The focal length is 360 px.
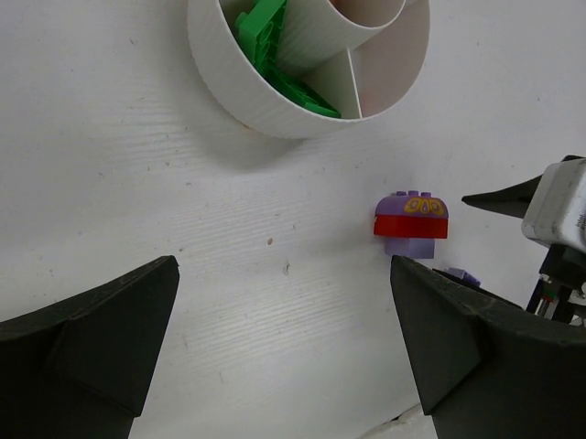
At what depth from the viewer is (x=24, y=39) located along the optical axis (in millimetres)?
218

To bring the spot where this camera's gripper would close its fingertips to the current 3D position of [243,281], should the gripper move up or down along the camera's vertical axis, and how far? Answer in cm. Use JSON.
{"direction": "down", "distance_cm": 2.9}

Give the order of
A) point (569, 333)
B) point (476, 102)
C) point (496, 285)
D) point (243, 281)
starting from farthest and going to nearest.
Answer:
point (496, 285), point (476, 102), point (243, 281), point (569, 333)

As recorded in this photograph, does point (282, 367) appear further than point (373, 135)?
No

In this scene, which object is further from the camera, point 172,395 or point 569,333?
point 172,395

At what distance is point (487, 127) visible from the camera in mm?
407

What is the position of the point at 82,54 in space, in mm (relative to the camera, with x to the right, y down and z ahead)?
(-139, -111, 231)

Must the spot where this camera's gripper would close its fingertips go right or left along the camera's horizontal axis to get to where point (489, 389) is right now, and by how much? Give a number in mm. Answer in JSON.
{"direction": "right", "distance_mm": 47}

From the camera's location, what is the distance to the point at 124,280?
115 mm

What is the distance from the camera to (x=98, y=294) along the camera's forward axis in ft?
0.335

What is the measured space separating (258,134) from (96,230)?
0.451 ft

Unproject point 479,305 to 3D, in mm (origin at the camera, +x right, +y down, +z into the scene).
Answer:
(46, 20, 89)

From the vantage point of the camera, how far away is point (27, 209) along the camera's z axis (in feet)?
0.728

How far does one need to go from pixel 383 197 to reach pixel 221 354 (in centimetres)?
20.2

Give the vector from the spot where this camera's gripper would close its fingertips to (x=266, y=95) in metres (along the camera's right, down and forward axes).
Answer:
(-0.010, -0.087, 0.047)

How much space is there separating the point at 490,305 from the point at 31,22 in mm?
288

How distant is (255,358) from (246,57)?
0.737 feet

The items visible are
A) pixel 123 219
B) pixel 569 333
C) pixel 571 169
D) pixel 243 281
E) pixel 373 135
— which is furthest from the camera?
pixel 373 135

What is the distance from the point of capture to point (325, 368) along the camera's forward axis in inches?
12.74

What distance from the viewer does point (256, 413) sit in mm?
296

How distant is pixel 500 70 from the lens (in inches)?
16.27

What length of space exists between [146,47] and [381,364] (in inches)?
13.35

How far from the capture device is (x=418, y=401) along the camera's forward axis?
1.235 feet

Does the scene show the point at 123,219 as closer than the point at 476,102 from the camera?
Yes

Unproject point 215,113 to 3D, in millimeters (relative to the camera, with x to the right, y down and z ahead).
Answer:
(-61, -84, 271)

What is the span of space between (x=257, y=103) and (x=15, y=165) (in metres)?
0.154

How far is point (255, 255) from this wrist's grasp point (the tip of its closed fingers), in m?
0.143
